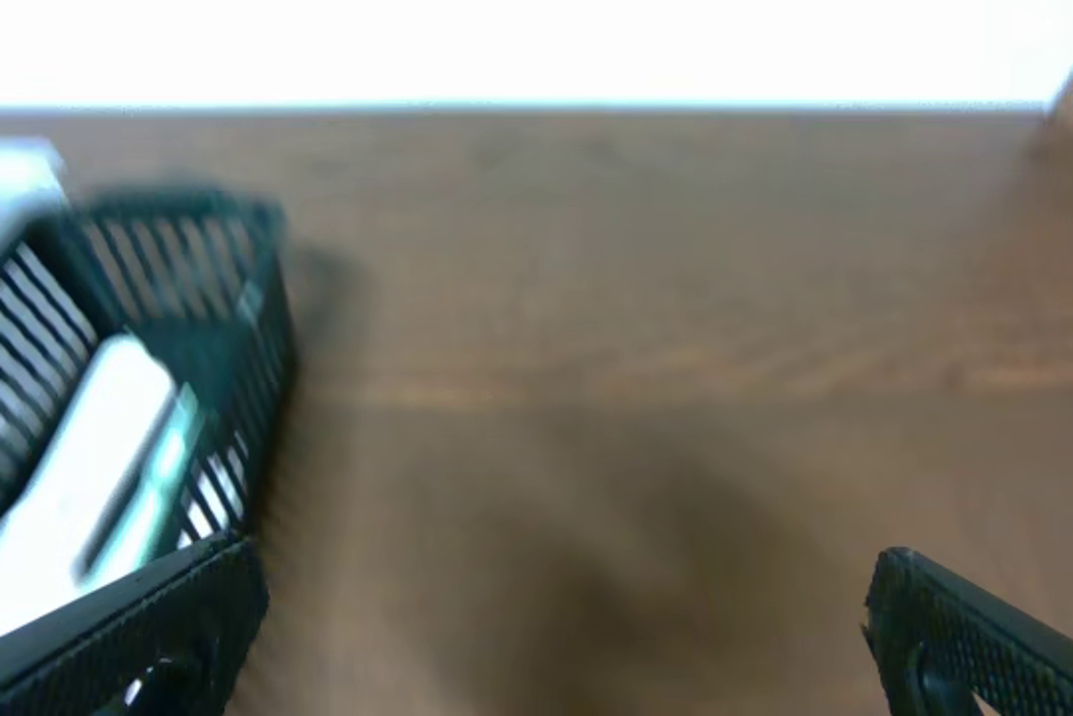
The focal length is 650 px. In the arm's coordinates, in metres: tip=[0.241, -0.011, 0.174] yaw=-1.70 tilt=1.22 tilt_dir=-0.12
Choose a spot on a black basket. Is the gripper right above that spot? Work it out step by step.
Black basket: pixel (150, 265)
Spot straight below the gripper: below the picture
Offset right in the picture ~ -0.223 m
Offset up in the picture ~ 0.232 m
Picture right, in the arm's axes = (cos(yaw), sin(yaw)) = (cos(-1.70), sin(-1.70)) = (-0.129, -0.992)
Picture up, in the arm's axes = (-sin(yaw), cos(yaw)) = (0.992, -0.129)
Move = offset right * picture right + offset up * picture up = -0.223 * (-0.129, -0.992) + 0.232 * (0.992, -0.129) = (0.259, 0.191) m
Target = tip + move = (0.241, -0.011) + (0.259, 0.191) = (0.500, 0.180) m
Length of the move = sqrt(0.259**2 + 0.191**2) = 0.322 m
Lined up (within 0.02 m)? 0.322 >= 0.02, so no
